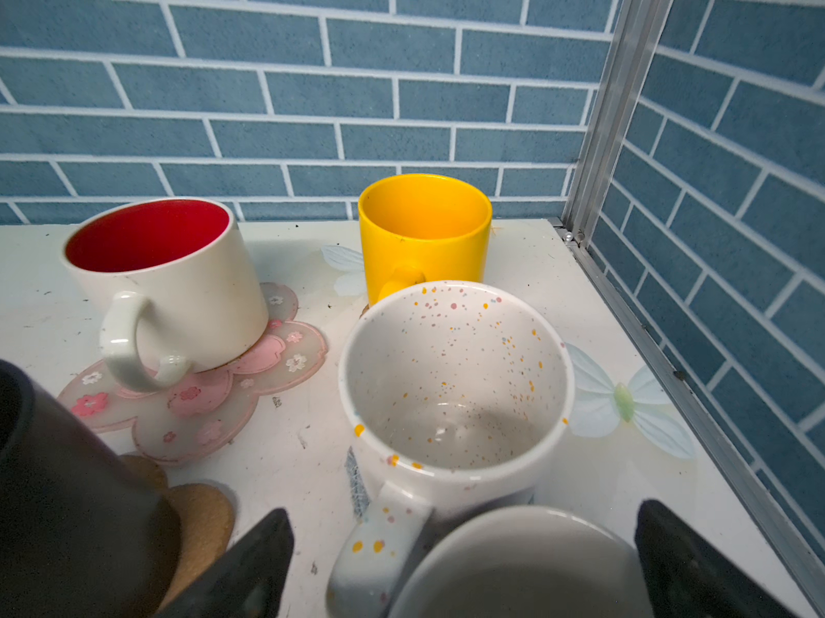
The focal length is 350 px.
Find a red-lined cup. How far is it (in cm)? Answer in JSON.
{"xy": [171, 289], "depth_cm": 19.3}
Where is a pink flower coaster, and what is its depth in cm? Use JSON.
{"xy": [207, 413], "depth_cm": 21.9}
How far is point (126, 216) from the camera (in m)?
0.223
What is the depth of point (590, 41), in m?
0.368
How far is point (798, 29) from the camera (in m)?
0.229
